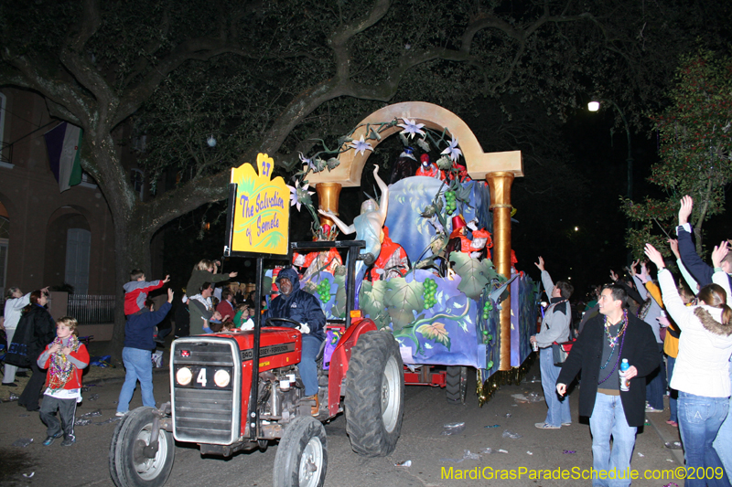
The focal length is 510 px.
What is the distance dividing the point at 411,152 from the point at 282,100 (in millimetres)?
4879

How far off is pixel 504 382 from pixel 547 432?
147cm

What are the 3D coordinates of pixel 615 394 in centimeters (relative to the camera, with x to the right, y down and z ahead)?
(190, 115, 391)

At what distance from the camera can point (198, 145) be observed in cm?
1219

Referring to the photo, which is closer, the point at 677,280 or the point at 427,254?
the point at 427,254

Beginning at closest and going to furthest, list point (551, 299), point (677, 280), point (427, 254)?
point (551, 299) < point (427, 254) < point (677, 280)

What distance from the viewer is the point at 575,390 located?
29.4 feet

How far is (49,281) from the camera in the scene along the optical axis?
18562mm

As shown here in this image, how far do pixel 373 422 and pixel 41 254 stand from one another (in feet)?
56.4

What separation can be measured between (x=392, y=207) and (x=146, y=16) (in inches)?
255

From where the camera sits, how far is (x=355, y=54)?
11.8m

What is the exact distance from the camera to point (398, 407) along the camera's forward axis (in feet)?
16.8

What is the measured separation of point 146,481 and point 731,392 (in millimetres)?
4524

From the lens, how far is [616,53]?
1262cm

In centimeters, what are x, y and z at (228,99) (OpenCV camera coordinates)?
(-325, -341, 1213)

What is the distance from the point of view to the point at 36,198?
17.5m

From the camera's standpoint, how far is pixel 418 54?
36.4 feet

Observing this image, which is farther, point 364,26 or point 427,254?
point 364,26

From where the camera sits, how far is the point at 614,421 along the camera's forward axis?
3996 millimetres

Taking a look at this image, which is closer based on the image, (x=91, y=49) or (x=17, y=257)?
(x=91, y=49)

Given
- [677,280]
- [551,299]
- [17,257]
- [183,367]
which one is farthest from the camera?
[17,257]

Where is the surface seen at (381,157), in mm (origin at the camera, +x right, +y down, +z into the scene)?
(479, -2726, 16281)

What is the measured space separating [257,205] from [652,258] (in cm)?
314
